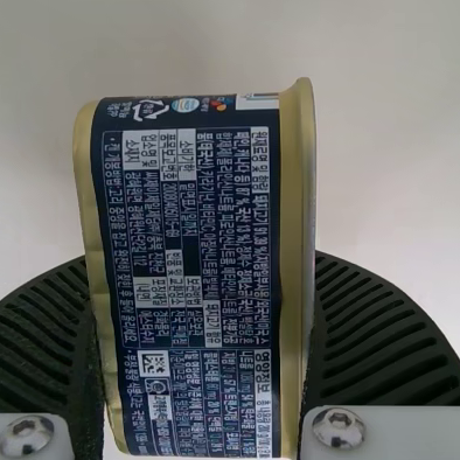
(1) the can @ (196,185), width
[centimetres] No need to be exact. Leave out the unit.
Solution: 5
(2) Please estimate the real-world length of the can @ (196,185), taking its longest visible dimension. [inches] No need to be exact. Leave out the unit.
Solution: 3
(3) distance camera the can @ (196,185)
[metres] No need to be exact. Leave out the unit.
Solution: 0.09
